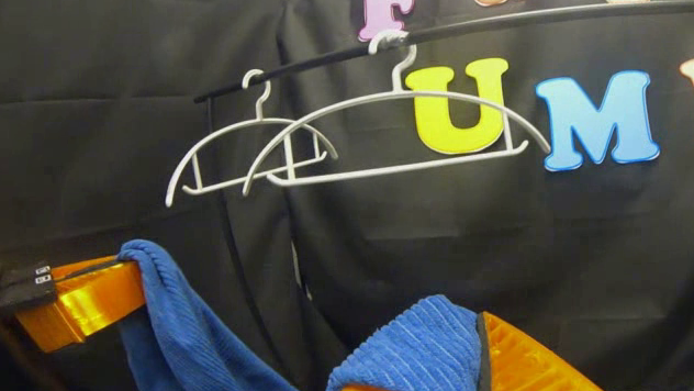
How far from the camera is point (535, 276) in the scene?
835 millimetres

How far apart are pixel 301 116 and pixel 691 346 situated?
1.509 metres

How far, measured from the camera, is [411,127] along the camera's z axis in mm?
999

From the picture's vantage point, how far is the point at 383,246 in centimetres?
104.6

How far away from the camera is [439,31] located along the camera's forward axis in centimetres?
34.9

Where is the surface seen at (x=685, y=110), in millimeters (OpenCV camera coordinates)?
(864, -238, 572)

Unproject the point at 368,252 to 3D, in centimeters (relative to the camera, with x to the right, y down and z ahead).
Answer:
(5.9, 19.6, 107.3)

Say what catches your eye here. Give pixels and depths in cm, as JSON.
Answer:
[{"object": "black cloth wall", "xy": [532, 247], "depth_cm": 84.1}, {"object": "black rail", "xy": [532, 17], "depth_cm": 28.4}]

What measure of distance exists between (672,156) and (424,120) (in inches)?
28.49

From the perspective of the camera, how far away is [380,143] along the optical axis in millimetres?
1047

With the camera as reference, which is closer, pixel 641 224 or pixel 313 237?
pixel 641 224

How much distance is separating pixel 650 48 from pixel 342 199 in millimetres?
1065

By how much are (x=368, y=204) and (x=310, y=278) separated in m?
0.381

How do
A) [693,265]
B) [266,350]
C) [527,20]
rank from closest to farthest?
[527,20] → [693,265] → [266,350]

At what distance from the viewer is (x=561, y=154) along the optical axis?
0.801 meters

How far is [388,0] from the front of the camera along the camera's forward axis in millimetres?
1022

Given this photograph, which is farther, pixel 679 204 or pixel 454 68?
pixel 454 68

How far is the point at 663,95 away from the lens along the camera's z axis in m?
0.607
